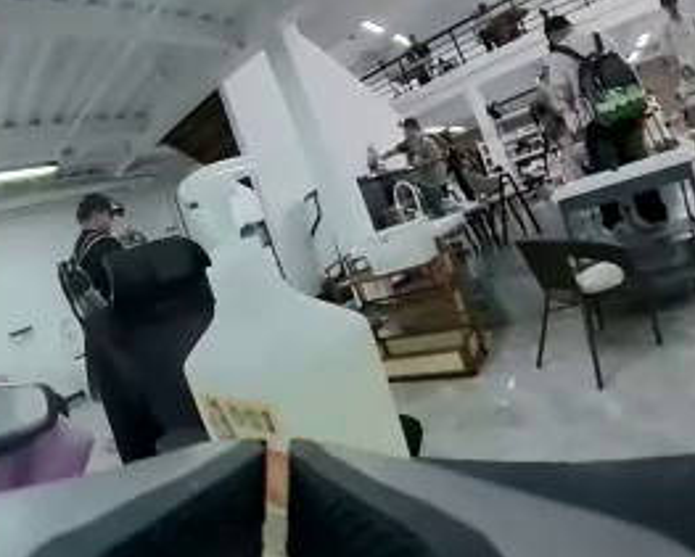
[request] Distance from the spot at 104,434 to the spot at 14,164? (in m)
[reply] Approximately 2.91m
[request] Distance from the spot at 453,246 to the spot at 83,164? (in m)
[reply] Approximately 4.31m
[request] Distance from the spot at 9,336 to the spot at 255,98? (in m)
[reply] Approximately 3.93m
